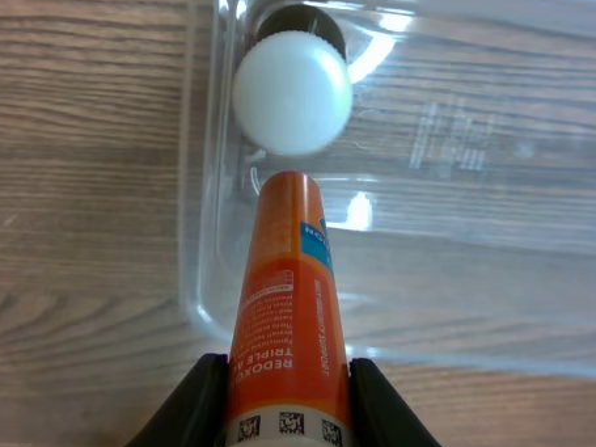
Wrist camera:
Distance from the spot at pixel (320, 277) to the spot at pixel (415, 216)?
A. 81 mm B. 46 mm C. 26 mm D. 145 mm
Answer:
D.
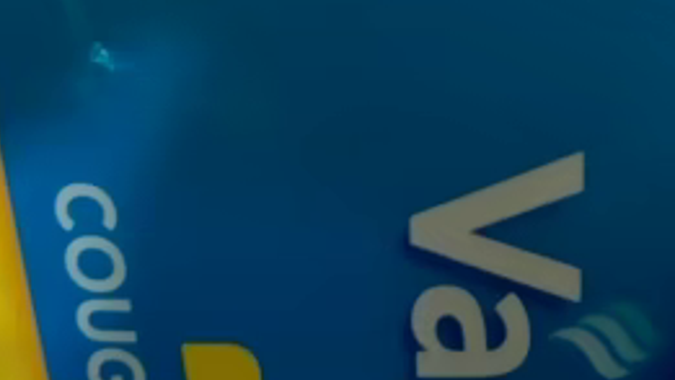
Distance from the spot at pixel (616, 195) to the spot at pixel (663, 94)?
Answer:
7 mm.
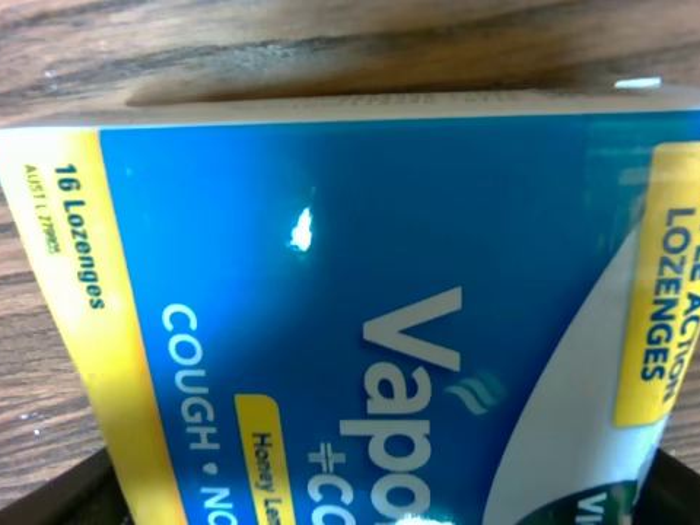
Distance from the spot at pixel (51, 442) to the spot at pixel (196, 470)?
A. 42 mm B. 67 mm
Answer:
B.
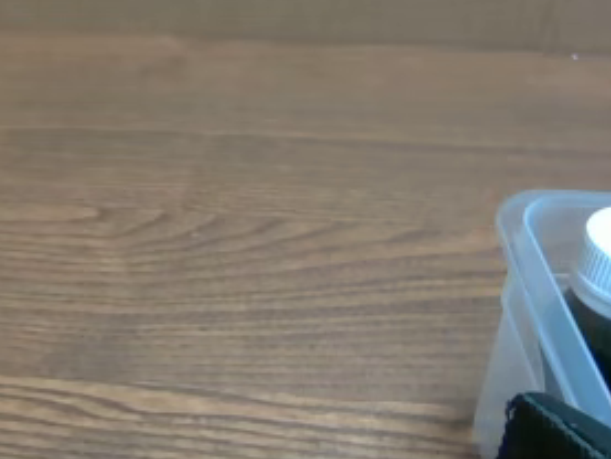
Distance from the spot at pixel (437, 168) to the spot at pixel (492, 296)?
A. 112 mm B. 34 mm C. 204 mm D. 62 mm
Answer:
A.
